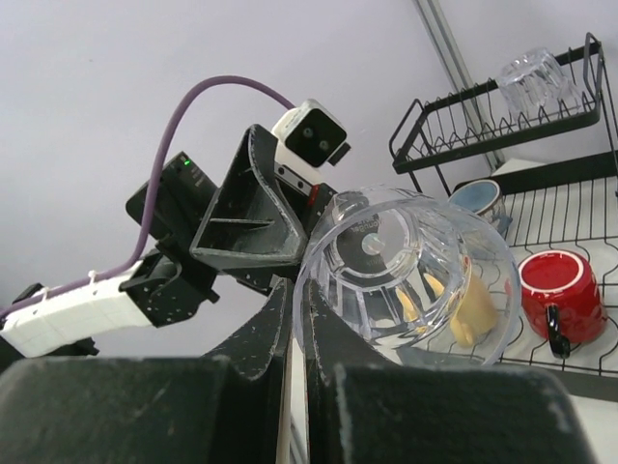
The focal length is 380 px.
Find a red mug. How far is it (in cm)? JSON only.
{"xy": [565, 311], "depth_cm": 43.2}
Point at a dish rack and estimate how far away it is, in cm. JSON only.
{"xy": [561, 203], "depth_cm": 65.2}
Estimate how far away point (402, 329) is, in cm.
17.0
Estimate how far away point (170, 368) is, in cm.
3.4
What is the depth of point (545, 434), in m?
0.031
